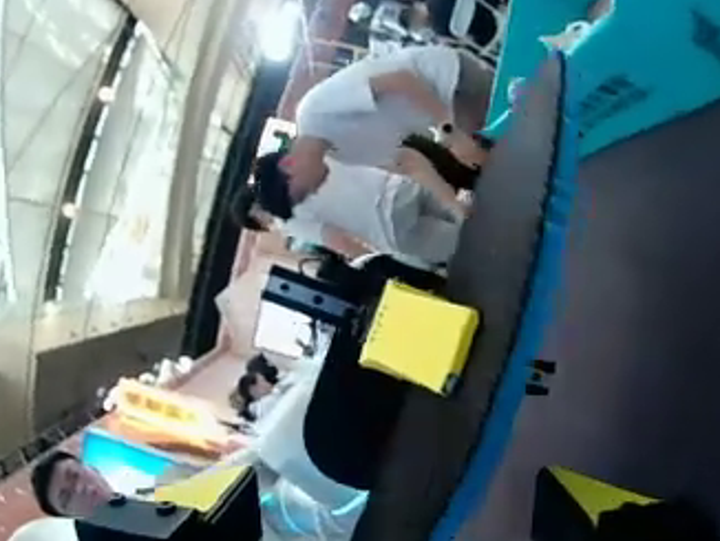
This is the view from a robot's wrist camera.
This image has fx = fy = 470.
Input: Could you estimate how far the spot at pixel [491, 513] is from the camera? Give it in m. Round it.
Output: 0.6 m.
Input: Quick one: depth of the spot at pixel [25, 217]? Give it in m. Round it.
Output: Close to 4.5 m.
Input: Let me check the distance from the spot at pixel [76, 195] to the spot at pixel [310, 14]. Give it in m. Round it.
Output: It comes to 4.1 m.
Input: What depth would a depth sensor at the camera report for the spot at pixel [142, 151]? Give it in m. Round it.
Output: Roughly 6.0 m.
Input: how far away is the spot at pixel [204, 274] from the camera in this shot
Give it in m. Round it.
Output: Around 7.5 m.
Input: Let me know the depth of the spot at pixel [520, 449]. Give it in m. Round it.
Output: It's 0.6 m away.
Input: What's the distance from my viewpoint to the spot at pixel [310, 14]? Give it in m. Round it.
Output: It's about 6.0 m away.
